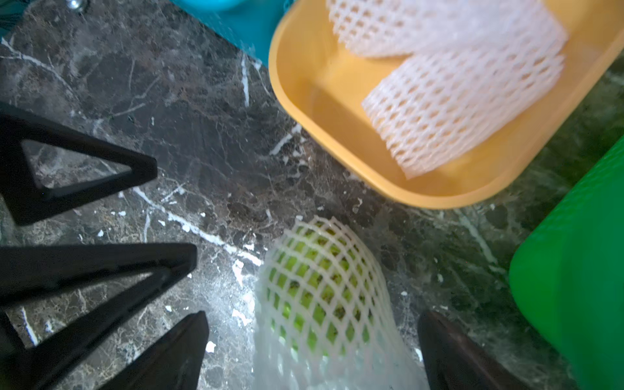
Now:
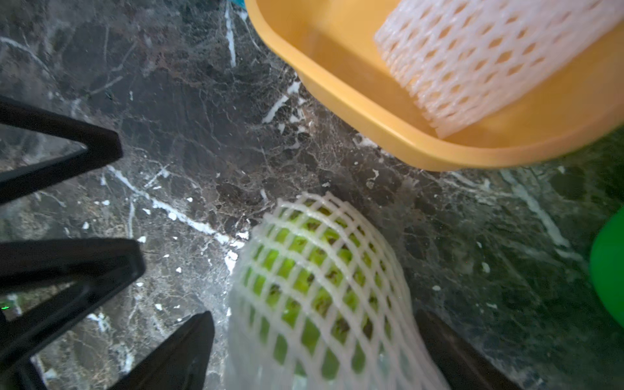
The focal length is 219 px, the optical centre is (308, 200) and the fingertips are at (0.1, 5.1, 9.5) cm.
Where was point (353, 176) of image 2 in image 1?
[342, 202]
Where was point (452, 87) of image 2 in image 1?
[414, 148]
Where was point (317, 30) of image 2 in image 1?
[317, 87]
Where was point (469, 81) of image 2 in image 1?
[424, 145]
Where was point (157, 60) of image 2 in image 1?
[178, 93]
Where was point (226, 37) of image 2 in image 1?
[242, 81]
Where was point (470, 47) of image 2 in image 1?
[424, 124]
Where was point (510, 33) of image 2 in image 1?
[449, 119]
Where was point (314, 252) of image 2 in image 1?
[322, 260]
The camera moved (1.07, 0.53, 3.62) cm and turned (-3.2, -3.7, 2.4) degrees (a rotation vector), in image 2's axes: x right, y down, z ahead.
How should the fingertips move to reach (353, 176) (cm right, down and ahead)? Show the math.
Match in image 1: (342, 202)
Lens distortion: small, but non-square pixels can throw off triangulation
Depth ≈ 14.9 cm
Right of the camera = (x - centre x) × depth / focal length = (353 - 308) × 14.9 / 219 = 3.1 cm
Down from the camera = (y - centre y) × depth / focal length = (176 - 200) × 14.9 / 219 = -1.6 cm
Offset = (right, down, depth) - fingertips = (3.1, -1.6, 14.9) - (0.1, 5.1, 9.5) = (3.0, -6.7, 5.4) cm
Between the fingers? no
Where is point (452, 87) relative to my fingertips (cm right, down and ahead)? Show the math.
Match in image 1: (414, 148)
Lens distortion: small
With the camera's turn undone = (414, 148) rotated by (3.2, 3.7, -2.4) degrees = (431, 128)
Shift in y = 128 - 87 = 41 px
Pixels from centre = 128 - 200 = -72 px
Depth = (focal length × move down - pixels from centre × move ahead) / shift = (219 × 0.53 - (-72) × 3.62) / 41 = (116.07 - (-260.64)) / 41 = 376.71 / 41 = 9.2 cm
Right of the camera ≈ 6.1 cm
Down from the camera ≈ -4.4 cm
Offset = (right, down, depth) - fingertips = (6.1, -4.4, 9.2) - (0.1, 5.1, 9.5) = (6.0, -9.5, -0.3) cm
Between the fingers? no
